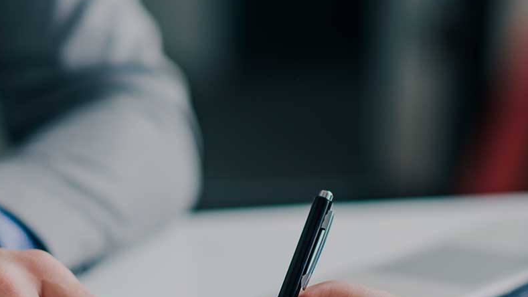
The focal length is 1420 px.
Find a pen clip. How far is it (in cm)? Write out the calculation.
Location: (316, 248)
Endpoints: (302, 289), (332, 210)
Size in pixels = √((332 − 302)² + (289 − 210)²) = 85 px
Physical size ≈ 4.0 cm
Distance from the camera = focal length × physical size / size in pixels = 1420 × 4.0 / 85 = 66.8 cm
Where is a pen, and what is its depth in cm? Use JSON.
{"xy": [292, 289], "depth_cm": 66.8}
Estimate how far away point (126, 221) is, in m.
0.981
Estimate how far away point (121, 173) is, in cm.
100.2
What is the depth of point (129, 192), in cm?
99.3
